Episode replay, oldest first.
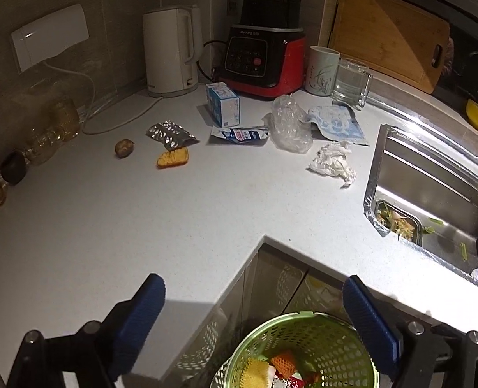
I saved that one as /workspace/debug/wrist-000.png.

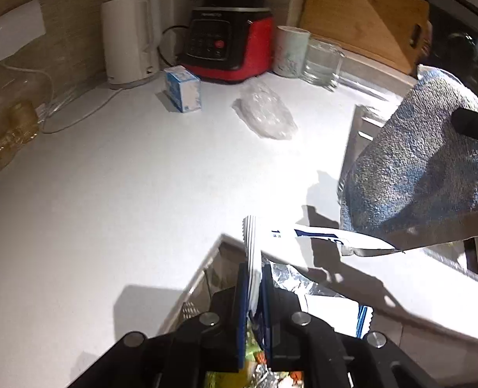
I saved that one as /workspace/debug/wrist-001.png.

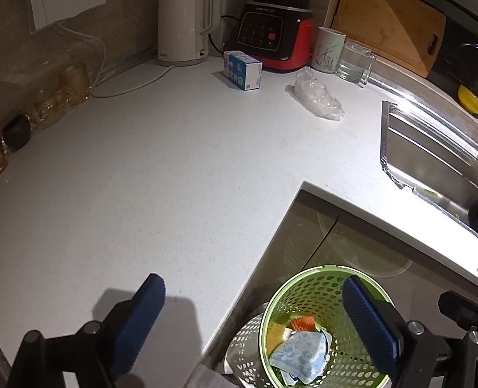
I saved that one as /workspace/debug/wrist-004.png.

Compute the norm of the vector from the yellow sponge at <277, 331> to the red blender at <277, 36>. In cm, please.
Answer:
~73.7 centimeters
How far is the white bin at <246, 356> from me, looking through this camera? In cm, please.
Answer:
~50.3 centimeters
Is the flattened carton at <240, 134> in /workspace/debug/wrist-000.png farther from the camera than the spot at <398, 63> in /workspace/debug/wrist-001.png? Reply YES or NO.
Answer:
NO
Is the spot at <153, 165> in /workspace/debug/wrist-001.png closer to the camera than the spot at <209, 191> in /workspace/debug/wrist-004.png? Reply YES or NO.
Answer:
NO
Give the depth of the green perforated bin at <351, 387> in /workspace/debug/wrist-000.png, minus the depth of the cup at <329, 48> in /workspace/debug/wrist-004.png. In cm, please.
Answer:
-25.1 centimeters
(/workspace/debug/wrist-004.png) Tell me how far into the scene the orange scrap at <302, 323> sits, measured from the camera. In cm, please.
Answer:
~53.6 centimeters
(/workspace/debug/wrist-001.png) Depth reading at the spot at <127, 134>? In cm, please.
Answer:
~38.6 centimeters
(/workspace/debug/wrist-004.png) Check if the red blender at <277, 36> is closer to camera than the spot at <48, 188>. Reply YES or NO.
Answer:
NO
